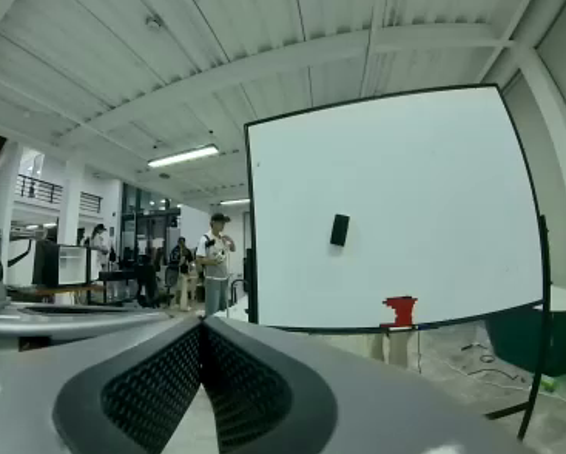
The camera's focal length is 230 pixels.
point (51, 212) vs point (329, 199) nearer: Point (329, 199).
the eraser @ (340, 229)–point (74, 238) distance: 10.9 ft.
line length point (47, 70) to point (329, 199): 8.6 ft.
